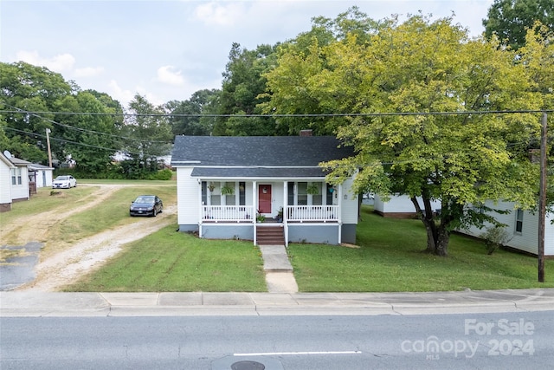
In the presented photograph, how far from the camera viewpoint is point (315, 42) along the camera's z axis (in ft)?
75.7

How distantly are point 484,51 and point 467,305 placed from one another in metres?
10.7

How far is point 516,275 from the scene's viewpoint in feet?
49.1

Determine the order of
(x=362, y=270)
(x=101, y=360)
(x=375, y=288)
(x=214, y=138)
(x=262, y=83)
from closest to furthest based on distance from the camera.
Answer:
(x=101, y=360) → (x=375, y=288) → (x=362, y=270) → (x=214, y=138) → (x=262, y=83)

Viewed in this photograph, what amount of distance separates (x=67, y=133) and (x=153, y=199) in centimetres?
3931

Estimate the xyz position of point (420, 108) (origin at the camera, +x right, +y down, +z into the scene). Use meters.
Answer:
(6.08, -3.23, 15.17)

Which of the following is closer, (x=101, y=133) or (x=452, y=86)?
(x=452, y=86)

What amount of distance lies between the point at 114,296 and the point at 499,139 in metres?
15.8

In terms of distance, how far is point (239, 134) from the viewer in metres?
38.2

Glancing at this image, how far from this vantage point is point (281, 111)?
968 inches

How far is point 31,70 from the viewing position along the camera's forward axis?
5322 cm

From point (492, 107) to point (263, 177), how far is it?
11303 mm

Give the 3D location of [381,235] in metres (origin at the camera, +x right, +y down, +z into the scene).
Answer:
(7.00, 3.37, 23.97)

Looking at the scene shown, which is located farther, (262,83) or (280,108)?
(262,83)

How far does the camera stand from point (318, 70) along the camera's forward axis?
73.3ft

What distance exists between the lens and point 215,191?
2130 cm

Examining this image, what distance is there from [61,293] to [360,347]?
9.06m

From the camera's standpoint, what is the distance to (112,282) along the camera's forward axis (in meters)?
11.9

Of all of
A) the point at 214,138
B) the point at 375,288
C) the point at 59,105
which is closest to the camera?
the point at 375,288

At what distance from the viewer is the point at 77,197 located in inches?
1243

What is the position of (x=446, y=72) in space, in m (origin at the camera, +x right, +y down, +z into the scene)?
(7.32, -4.87, 15.46)

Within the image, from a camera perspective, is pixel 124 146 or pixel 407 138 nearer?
pixel 407 138

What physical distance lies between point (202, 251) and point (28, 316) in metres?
8.07
